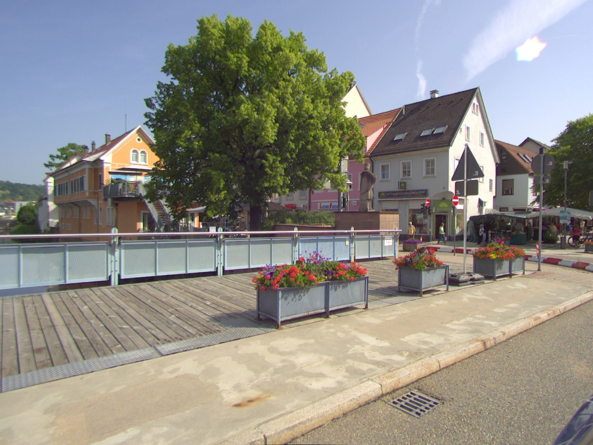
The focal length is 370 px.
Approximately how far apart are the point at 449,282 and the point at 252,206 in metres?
12.9

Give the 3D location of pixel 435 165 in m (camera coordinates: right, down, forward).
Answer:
(11.49, -4.52, 30.07)

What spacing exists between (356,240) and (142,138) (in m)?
39.6

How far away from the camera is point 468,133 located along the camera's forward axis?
3211cm

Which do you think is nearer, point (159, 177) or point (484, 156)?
point (159, 177)

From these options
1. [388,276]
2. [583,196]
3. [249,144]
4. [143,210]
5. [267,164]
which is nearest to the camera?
[388,276]

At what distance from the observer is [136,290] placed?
31151mm

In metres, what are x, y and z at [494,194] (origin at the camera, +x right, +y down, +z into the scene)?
(20.02, -2.71, 36.79)

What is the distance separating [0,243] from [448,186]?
29551 mm

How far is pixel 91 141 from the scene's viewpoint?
186 feet

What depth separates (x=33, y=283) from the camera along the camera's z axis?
6.49m

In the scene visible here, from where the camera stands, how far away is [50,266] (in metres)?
6.66

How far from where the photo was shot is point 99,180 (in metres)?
42.6

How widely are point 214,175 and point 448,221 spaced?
2494 cm

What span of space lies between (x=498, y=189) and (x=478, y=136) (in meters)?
9.73

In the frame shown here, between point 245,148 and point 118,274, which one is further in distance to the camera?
point 245,148

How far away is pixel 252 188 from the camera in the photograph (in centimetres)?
1971

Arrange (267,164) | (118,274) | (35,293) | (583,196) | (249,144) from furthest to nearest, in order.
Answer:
(583,196), (249,144), (267,164), (118,274), (35,293)

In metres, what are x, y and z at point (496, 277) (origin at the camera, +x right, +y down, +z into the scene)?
(4.71, 1.24, 8.59)

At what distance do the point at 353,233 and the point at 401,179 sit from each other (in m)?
22.8

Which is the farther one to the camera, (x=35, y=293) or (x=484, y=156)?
(x=484, y=156)

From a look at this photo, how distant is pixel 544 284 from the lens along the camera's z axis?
794 centimetres

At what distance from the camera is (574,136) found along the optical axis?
27657 mm
